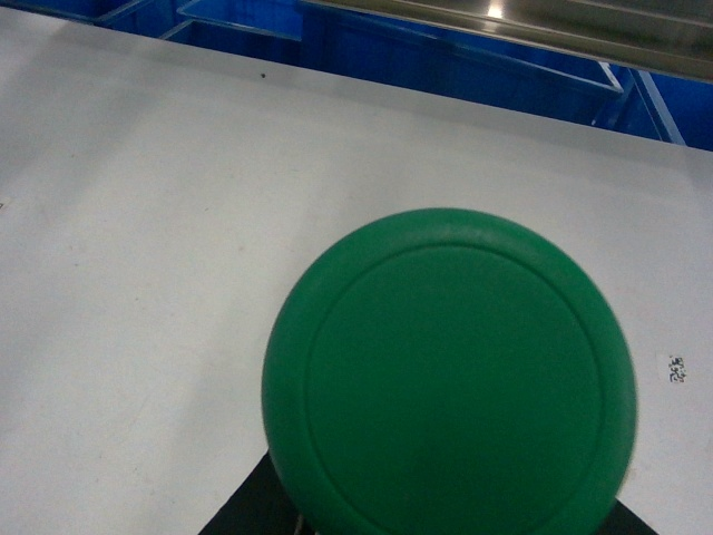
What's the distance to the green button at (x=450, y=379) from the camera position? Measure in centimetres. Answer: 6.7 centimetres
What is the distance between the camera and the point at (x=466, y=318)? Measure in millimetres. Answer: 68 millimetres
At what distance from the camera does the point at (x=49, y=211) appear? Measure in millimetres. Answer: 308 millimetres
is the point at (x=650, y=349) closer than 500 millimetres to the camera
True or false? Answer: true
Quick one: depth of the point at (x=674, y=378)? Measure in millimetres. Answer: 279 millimetres
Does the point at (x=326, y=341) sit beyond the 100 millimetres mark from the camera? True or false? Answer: false
